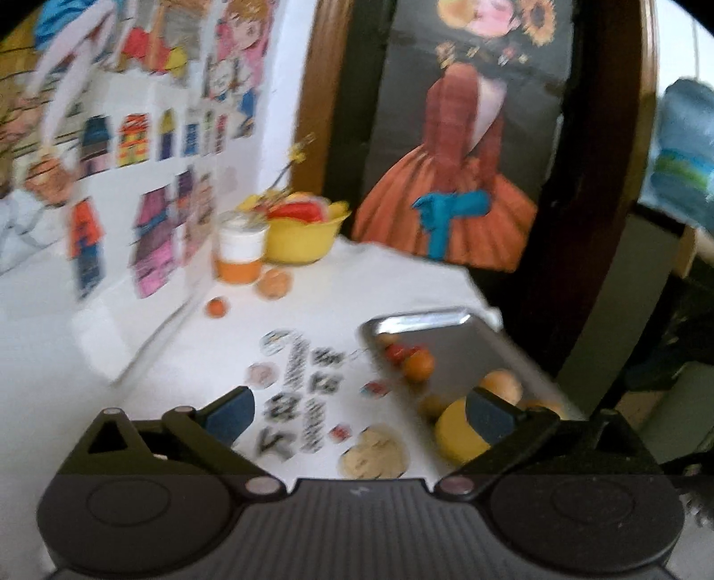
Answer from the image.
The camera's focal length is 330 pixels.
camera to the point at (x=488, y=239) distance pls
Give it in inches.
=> Approximately 40.1 inches.
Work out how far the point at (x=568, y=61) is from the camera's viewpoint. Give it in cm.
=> Approximately 69.6 centimetres.
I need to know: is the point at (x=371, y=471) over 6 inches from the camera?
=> Yes.
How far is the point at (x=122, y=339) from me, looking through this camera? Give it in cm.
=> Approximately 24.9 centimetres.
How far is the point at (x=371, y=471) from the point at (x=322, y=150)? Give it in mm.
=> Approximately 638 millimetres.
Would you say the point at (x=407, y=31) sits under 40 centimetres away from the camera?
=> No.
